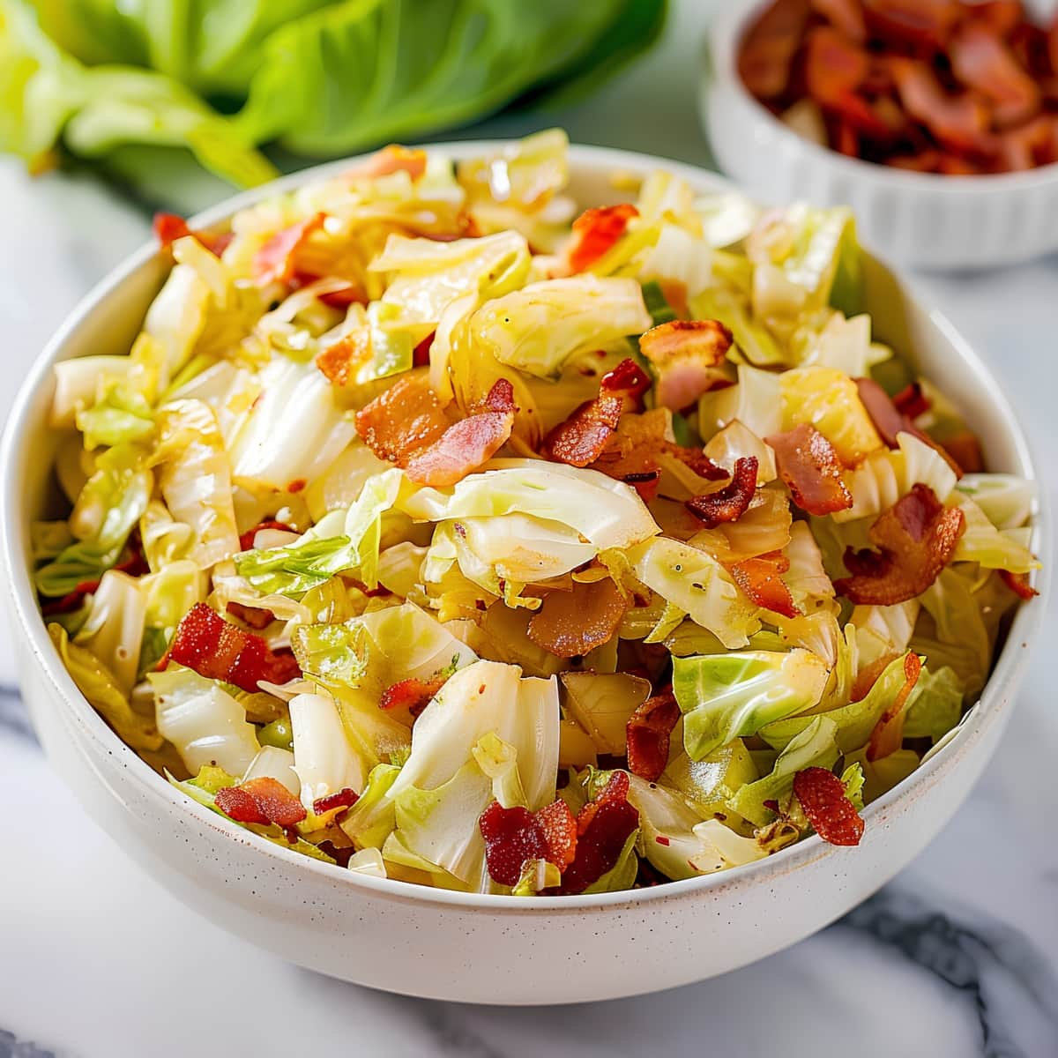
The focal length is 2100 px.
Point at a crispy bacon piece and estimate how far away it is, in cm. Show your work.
Location: (903, 550)
Edges: (853, 601), (951, 507)
Span in pixels = √((951 − 853)² + (601 − 507)²) = 136 px
Actual span ≈ 2.9 cm
Distance from the camera = focal length × actual span / span in pixels = 2100 × 2.9 / 136 = 44.8 cm
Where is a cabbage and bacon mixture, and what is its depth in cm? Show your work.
Location: (523, 530)
Edges: (63, 486), (1026, 575)
Span in pixels = √((1026 − 63)² + (575 − 486)²) = 967 px
Actual span ≈ 20.1 cm
Distance from the camera = focal length × actual span / span in pixels = 2100 × 20.1 / 967 = 43.7 cm
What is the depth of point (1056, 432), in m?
0.576
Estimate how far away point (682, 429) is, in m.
0.458
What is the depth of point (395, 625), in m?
0.419
